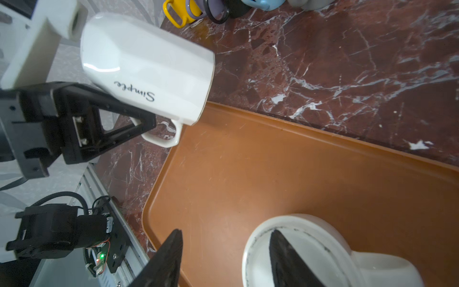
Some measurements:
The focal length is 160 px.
- Going to the rounder white mug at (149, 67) and then back again, does the gripper move leftward first, in the camera's view?
- Yes.
- With the camera turning leftward, would whatever is at the centre of the current view leave the shot later or earlier than the rounder white mug?
- Earlier.
